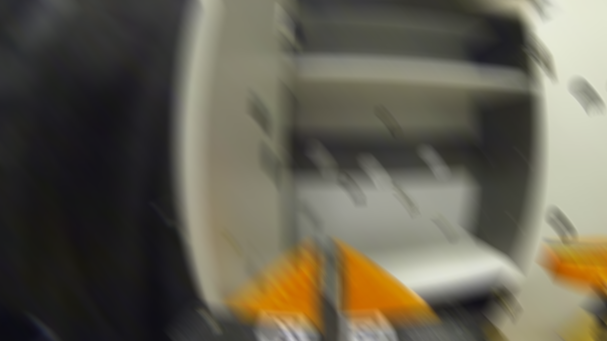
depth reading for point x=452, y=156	24.6 cm
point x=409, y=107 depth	23.8 cm
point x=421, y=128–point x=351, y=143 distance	7.3 cm
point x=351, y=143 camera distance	25.2 cm
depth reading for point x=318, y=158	25.7 cm
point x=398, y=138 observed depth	24.7 cm
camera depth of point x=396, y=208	26.4 cm
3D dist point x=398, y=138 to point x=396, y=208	8.3 cm
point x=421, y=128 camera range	24.2 cm
